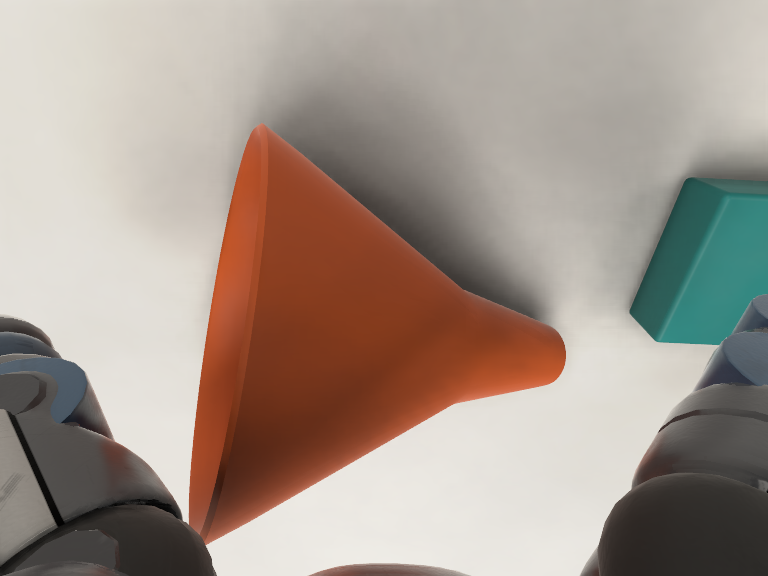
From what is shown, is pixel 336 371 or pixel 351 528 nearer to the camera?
pixel 336 371

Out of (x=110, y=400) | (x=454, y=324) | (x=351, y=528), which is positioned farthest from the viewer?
(x=351, y=528)

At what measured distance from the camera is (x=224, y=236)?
159 mm

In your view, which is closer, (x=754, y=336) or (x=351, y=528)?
(x=754, y=336)

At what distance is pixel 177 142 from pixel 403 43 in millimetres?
85

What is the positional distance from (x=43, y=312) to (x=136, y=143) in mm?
96

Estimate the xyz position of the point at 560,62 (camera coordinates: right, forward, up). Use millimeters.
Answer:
(57, 129, 72)

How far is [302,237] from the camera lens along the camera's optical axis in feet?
0.256

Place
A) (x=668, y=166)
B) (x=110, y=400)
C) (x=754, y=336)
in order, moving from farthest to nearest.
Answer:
(x=110, y=400), (x=668, y=166), (x=754, y=336)

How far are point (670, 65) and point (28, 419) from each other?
18.6cm

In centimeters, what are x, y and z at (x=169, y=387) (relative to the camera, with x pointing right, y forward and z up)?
(-10.7, 20.1, -5.0)

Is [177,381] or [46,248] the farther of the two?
[177,381]

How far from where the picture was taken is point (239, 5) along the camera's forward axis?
0.122 m

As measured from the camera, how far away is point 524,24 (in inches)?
4.87

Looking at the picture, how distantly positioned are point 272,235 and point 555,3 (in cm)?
11.5

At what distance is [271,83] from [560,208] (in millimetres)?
112

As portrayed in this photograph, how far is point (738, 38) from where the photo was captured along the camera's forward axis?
0.125m

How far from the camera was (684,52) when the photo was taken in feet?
0.417

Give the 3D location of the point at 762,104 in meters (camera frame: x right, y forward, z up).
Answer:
(0.126, 0.134, 0.061)

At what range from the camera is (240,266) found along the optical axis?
0.163 meters

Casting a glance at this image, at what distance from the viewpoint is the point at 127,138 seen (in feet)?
0.464

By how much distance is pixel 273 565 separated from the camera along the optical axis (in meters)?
0.286

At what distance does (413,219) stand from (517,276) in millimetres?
51
